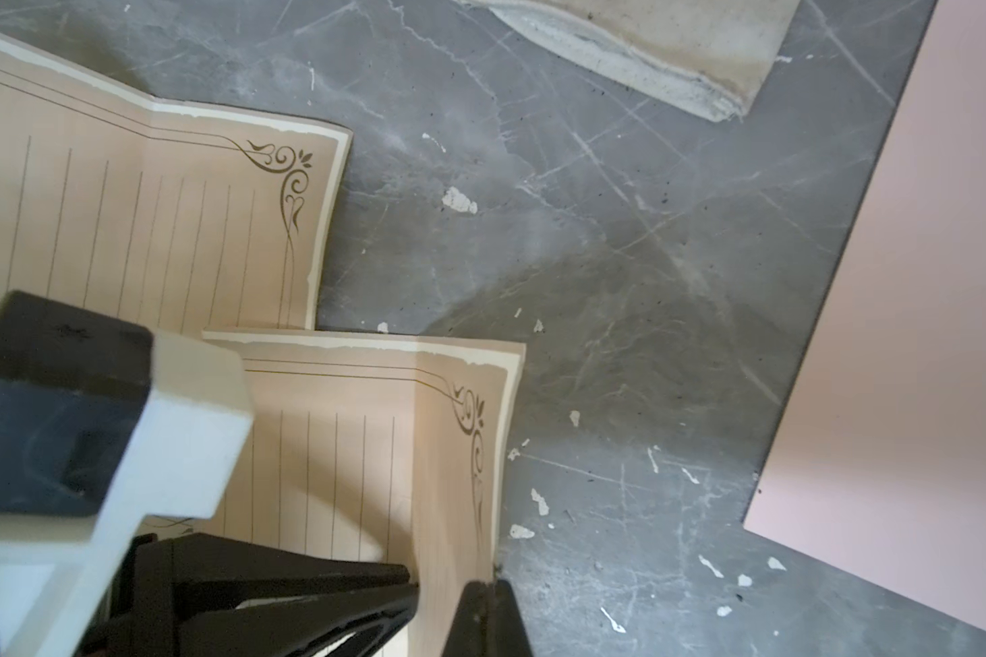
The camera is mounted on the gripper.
In the pointing direction, the distance still to close between the jaws and the lined beige sheet @ (3, 172) is 13.3 centimeters.
To line up with the lined beige sheet @ (3, 172), the gripper must shift left.
The gripper, to aim squarely at the lined beige sheet @ (3, 172), must move in the image up.
